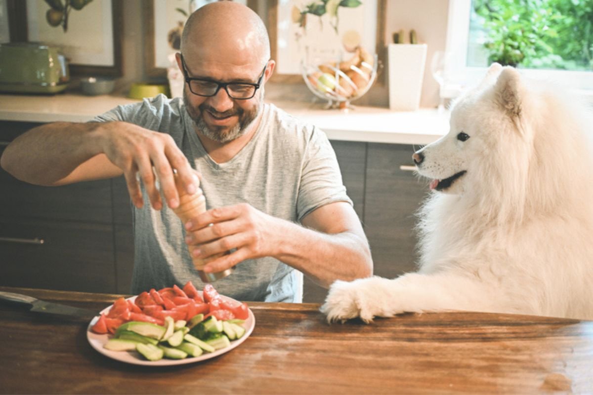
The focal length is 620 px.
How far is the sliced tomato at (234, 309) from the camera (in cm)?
104.7
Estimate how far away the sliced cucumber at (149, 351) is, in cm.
90.8
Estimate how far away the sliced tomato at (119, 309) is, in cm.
103.0
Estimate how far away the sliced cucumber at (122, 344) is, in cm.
92.9
